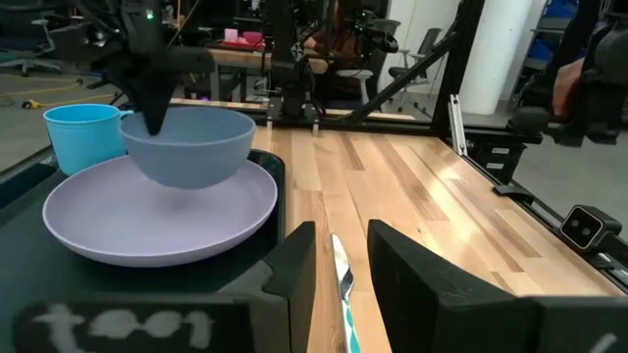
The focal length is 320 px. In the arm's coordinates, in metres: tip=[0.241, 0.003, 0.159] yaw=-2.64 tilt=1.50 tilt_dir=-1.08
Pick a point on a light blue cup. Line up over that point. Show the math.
Light blue cup: pixel (79, 137)
Spot straight below the gripper: below the picture
Error right in the picture ≈ -0.309 m
Error up in the picture ≈ 0.299 m
Picture right, in the arm's axes = (cos(yaw), sin(yaw)) = (cos(-2.64), sin(-2.64)) = (-0.877, -0.481)
Picture up, in the arm's axes = (-sin(yaw), cos(yaw)) = (0.481, -0.877)
Move = error right · picture right + error up · picture up = -0.309 · (-0.877, -0.481) + 0.299 · (0.481, -0.877) = (0.415, -0.114) m
Target = tip + move = (0.241, 0.003) + (0.415, -0.114) = (0.656, -0.111) m
Length of the move = √(0.415² + (-0.114)²) = 0.430 m
Lined up to begin with (within 0.02 m)? 0.430 ≥ 0.02, so no
